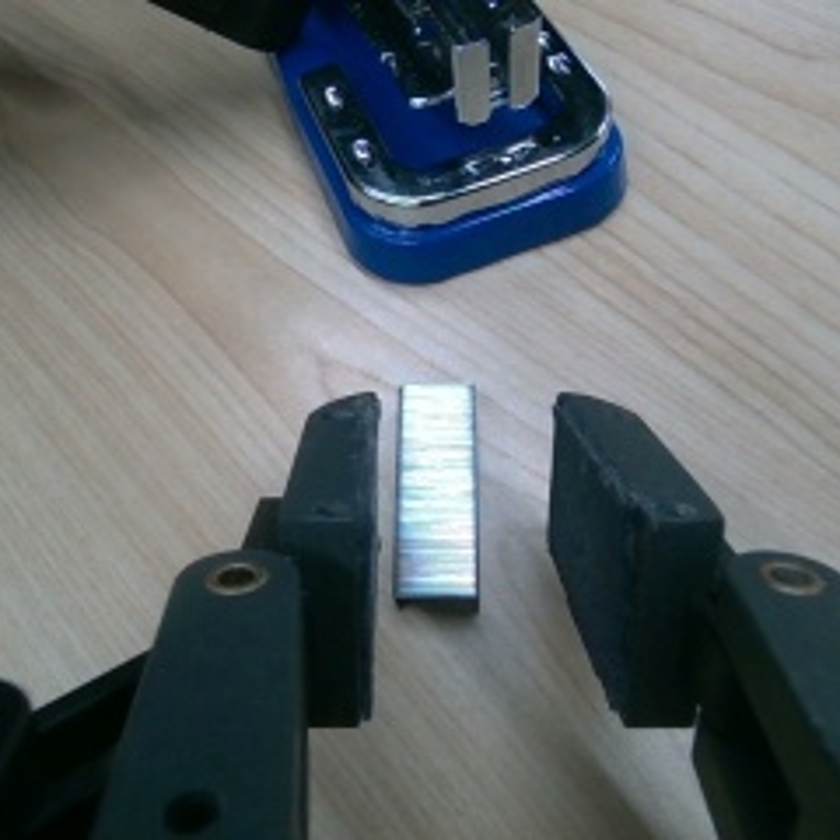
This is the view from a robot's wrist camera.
Query: Ranking the stapler near (449, 99) and the silver staple strip near (439, 407) by distance from the camera, which comes out farther?
Result: The stapler
Query: How wide should I open the fingers to get around the silver staple strip near (439, 407)?
Result: 1.1 cm
Query: Can u tell how long the silver staple strip near (439, 407) is
Result: 3.2 cm
Query: Find the real distance, not the image one, between the silver staple strip near (439, 407) and the stapler near (449, 99).
Result: 6.0 cm
